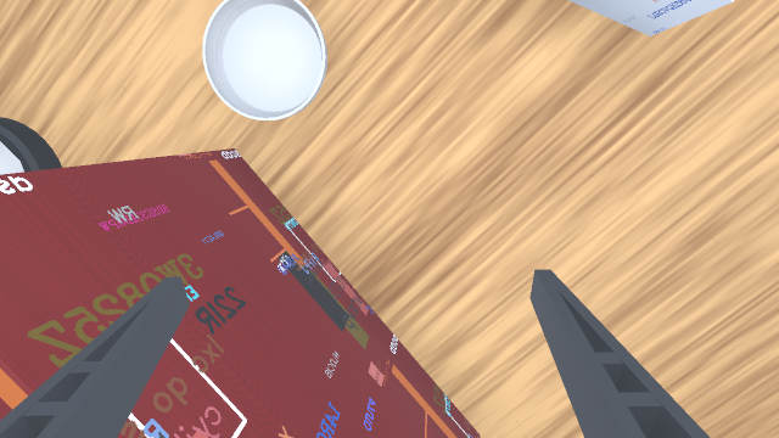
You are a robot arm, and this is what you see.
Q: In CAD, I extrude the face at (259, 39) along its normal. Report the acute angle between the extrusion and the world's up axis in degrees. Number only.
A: 0
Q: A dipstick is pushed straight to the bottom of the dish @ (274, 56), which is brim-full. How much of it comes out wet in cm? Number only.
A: 1.4
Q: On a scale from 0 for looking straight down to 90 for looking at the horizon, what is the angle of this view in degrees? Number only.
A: 13
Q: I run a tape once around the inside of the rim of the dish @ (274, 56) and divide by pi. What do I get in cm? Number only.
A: 6.9
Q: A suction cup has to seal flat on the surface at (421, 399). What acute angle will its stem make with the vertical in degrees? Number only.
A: 90
